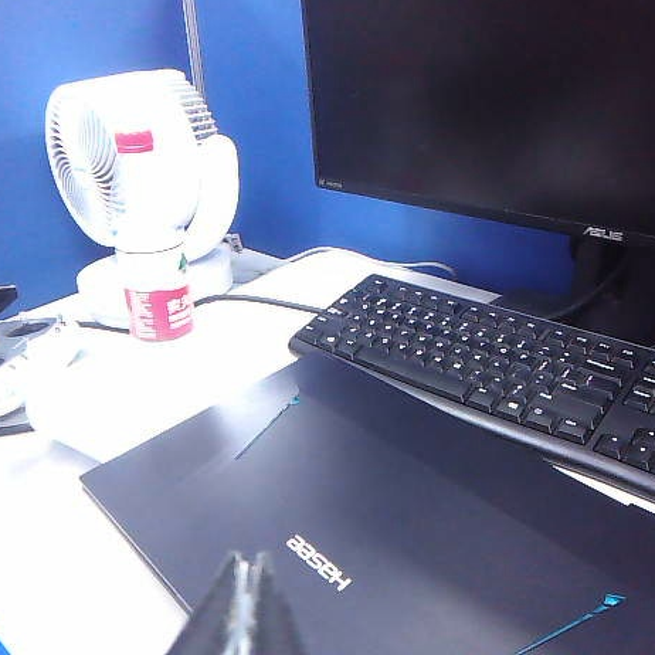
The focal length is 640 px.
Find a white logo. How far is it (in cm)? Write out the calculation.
Location: (316, 562)
Opposite edges: (290, 538), (347, 587)
Apparent span = sqrt((347 - 290)^2 + (587 - 538)^2) = 75 px
Actual span: about 4.7 cm
Depth = focal length * actual span / apparent span = 640 * 4.7 / 75 = 40.1 cm
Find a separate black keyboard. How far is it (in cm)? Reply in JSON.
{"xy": [654, 421], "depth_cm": 48.1}
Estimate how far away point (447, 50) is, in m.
0.536
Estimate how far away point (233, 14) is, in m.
0.875
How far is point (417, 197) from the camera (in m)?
0.620
